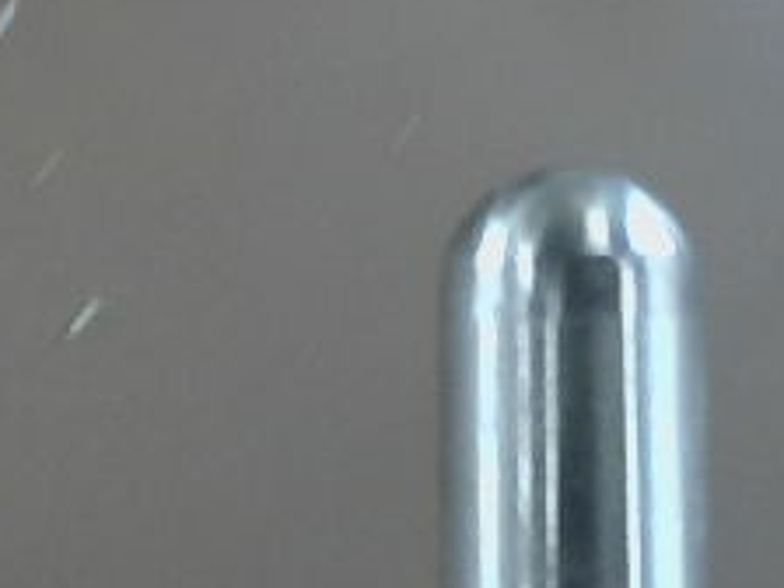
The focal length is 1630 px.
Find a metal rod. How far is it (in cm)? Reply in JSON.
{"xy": [575, 393], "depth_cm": 12.6}
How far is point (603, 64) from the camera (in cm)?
35.5
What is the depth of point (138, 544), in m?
0.31
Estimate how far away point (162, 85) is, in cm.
34.3
